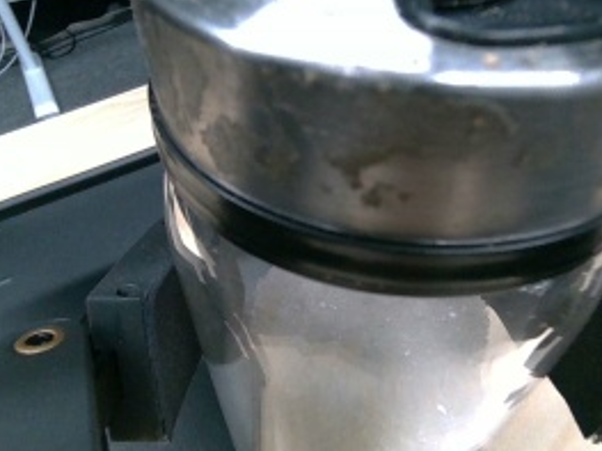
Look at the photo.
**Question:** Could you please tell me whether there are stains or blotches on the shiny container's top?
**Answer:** Yes, there are brownish blotches on it.

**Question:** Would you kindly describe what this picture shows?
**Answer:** A close-up of a shiny, cylindrical container with a blotchy metal top, with dark gripper-like parts beside it and a pale wood-coloured surface behind.

**Question:** does the metal lid at (429, 69) exceed 0.05 m in distance from the camera
**Answer:** no

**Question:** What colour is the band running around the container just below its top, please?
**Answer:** The band is black.

**Question:** Along the viewing direction, how far away is the spot at (502, 99) (m)? Roughly is fine.
**Answer:** Maybe 0.04 m.

**Question:** If I drew a straight line from the metal lid at (429, 69) to the spot at (40, 113), how long would it be (m)? Roughly is fine.
**Answer:** Looks like 1.87 m.

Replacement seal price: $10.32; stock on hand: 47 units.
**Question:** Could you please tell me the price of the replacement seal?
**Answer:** It is $10.32.

**Question:** The spot at (88, 333) is how far from the spot at (502, 99) (m)? Roughly is fine.
**Answer:** Roughly 0.06 m.

